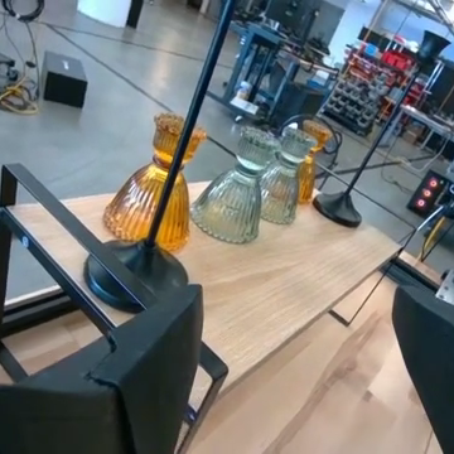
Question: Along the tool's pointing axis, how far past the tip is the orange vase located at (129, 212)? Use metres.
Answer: 0.215

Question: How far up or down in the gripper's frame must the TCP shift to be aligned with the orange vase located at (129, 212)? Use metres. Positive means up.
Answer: -0.042

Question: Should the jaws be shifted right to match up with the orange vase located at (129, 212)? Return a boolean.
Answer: False

